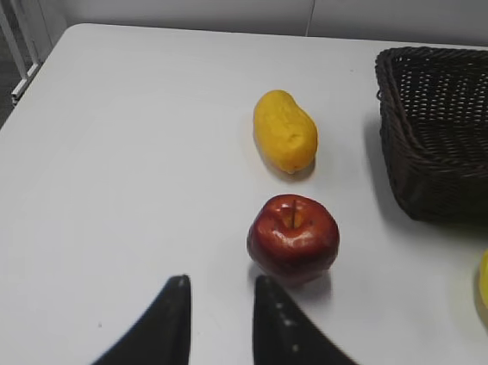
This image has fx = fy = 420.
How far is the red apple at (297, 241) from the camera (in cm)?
32.3
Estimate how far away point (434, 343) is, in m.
0.333
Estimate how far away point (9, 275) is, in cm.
37.1
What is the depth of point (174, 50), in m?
0.599
